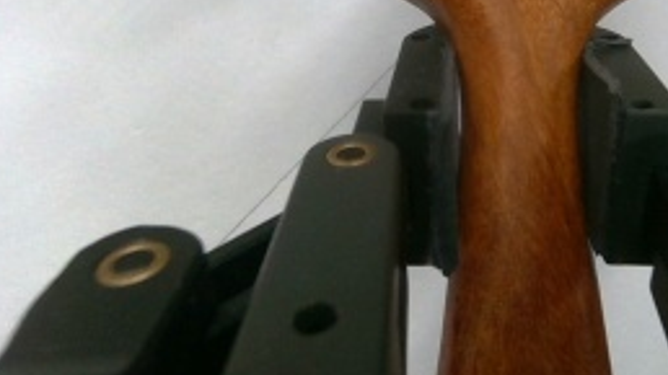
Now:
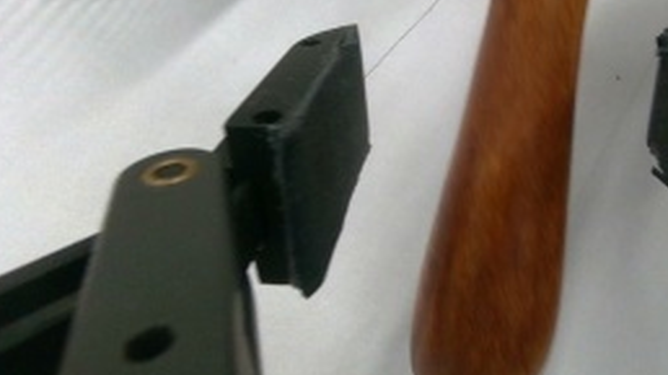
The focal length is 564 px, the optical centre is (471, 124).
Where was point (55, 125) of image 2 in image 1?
[181, 20]
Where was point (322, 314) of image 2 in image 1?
hidden
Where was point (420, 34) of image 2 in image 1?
out of view
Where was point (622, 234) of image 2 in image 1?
out of view
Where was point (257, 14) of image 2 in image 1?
out of view
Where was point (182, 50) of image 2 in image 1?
out of view
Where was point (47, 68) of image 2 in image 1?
out of view
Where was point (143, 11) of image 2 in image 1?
out of view
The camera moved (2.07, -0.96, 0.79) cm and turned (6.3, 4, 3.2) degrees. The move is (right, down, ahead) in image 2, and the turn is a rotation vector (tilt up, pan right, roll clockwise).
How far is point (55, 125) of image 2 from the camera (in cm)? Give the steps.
Same point in image 1: (181, 20)
Lens distortion: small
Corrected for the turn = (181, 20) rotated by (-6.3, -4, -3.2) degrees = (130, 98)
Shift in x = 130 - 55 = 75 px
Pixels from centre = 130 - 471 = -341 px
Depth = (focal length * move right - pixels from centre * move ahead) / shift = (564 * 2.07 - (-341) * 0.79) / 75 = (1167.48 - (-269.39)) / 75 = 1436.87 / 75 = 19.2 cm
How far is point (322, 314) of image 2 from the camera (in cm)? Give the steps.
Same point in image 1: hidden, so can't triangulate
Depth ~ 17.0 cm
